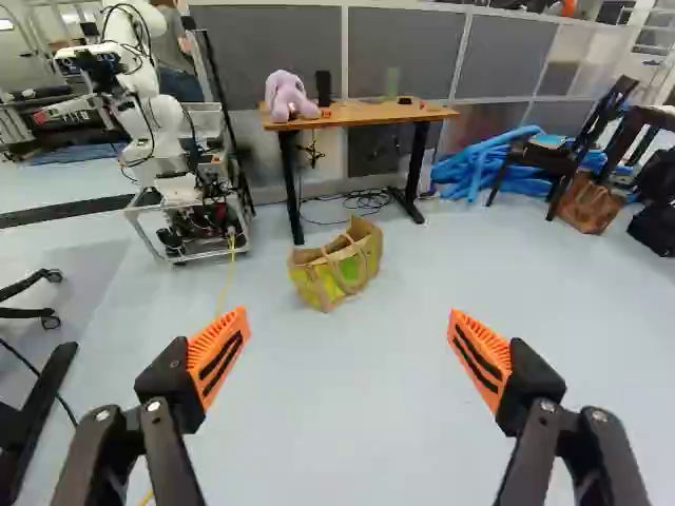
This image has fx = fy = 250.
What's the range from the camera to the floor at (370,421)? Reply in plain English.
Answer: The camera is 88 centimeters from the floor at (370,421).
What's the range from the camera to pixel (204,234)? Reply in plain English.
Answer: The camera is 149 centimeters from pixel (204,234).
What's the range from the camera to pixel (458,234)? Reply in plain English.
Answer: The camera is 171 centimeters from pixel (458,234).
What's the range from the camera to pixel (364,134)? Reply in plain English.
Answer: The camera is 189 centimeters from pixel (364,134).
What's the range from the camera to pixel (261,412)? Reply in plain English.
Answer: The camera is 90 centimeters from pixel (261,412).
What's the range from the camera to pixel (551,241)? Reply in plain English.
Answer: The camera is 165 centimeters from pixel (551,241).
